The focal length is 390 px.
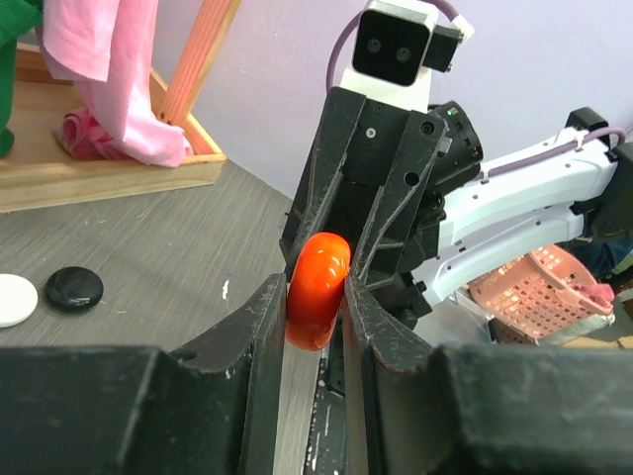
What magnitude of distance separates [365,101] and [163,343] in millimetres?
320

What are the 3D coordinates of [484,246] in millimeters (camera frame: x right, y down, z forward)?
(195, 9, 451)

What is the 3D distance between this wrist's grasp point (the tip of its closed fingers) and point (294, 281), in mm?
9

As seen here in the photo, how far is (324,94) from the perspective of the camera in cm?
65.6

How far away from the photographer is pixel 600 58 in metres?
0.581

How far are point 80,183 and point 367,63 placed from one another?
36.1 centimetres

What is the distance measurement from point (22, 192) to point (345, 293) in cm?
41.2

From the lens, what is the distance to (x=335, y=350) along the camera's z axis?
1.724 feet

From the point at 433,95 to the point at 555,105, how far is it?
7.73 inches

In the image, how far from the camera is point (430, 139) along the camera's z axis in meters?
0.214

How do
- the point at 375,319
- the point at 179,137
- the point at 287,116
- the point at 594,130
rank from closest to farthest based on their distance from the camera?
1. the point at 375,319
2. the point at 594,130
3. the point at 179,137
4. the point at 287,116

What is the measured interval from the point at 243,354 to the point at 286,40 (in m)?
0.638

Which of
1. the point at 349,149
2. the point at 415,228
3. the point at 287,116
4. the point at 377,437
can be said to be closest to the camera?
the point at 377,437

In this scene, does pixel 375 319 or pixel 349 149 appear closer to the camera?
pixel 375 319

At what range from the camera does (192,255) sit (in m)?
0.503

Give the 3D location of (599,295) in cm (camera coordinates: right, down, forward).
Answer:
(63.6, 12.6, 86.1)

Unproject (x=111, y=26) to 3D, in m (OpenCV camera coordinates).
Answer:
(-0.140, -0.145, 0.261)

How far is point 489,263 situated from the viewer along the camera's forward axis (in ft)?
1.489

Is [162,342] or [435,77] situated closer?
[162,342]

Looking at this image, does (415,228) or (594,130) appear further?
(594,130)

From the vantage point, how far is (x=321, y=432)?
437 mm

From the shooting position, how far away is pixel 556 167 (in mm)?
366

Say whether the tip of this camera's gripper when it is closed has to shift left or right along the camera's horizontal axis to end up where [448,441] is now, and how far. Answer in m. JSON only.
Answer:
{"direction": "right", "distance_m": 0.016}

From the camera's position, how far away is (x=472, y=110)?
64.9cm

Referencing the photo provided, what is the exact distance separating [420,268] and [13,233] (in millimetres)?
440

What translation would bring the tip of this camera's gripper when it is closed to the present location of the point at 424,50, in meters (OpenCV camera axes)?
(0.064, -0.124, 0.069)

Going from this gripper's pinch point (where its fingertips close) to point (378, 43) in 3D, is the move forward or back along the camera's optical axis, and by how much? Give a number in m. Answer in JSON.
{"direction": "forward", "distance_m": 0.074}
